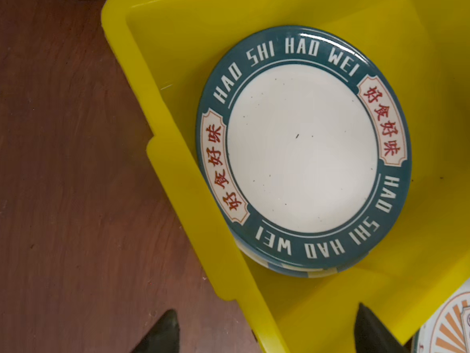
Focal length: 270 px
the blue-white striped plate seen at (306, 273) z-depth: 8.6in
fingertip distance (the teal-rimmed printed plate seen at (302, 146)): 6.9in
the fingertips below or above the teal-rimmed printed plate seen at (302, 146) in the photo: below
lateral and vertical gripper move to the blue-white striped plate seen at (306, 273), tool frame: 1.3in right, 3.2in down
